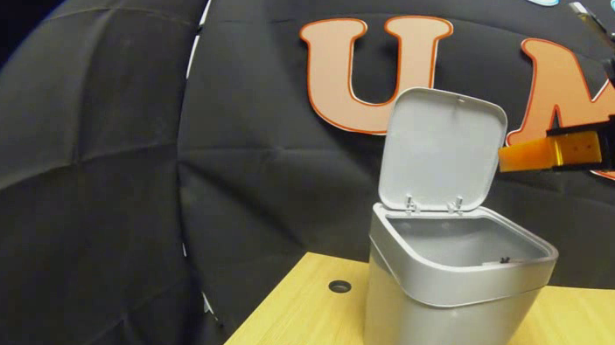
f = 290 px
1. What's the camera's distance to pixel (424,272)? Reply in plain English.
8.9 inches from the camera.
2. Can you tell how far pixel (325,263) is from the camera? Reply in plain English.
Pixel (325,263) sits about 30.2 inches away.
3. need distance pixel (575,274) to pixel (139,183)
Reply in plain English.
They're about 46.6 inches apart.
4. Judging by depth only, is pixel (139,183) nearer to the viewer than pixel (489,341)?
No
